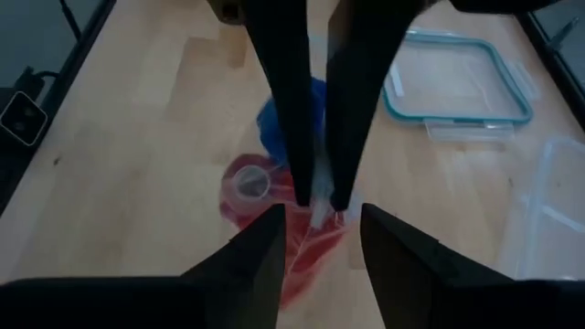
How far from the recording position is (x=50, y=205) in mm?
286

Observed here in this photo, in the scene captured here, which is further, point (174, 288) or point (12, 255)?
point (12, 255)

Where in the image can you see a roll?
(244,183)

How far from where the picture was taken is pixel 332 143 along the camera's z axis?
0.09m

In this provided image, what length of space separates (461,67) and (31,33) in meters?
0.62

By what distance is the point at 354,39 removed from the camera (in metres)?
0.08

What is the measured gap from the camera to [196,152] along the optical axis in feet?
1.11

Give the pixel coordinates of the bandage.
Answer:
(268, 119)

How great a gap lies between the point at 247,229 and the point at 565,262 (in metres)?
0.41

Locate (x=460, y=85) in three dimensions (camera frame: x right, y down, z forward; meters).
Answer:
(0.254, -0.124, 0.455)

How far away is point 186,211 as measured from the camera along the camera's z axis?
11.89 inches

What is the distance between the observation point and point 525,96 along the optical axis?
46.0cm

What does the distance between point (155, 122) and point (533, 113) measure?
522 mm

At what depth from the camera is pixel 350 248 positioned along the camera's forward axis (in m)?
0.31

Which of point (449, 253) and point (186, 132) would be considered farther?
point (186, 132)

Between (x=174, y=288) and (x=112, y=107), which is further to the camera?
(x=112, y=107)

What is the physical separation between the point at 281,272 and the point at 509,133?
457 mm

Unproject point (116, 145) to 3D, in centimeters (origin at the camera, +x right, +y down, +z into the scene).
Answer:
(-19.9, -2.2, 32.8)

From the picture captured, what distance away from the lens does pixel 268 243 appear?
73 mm
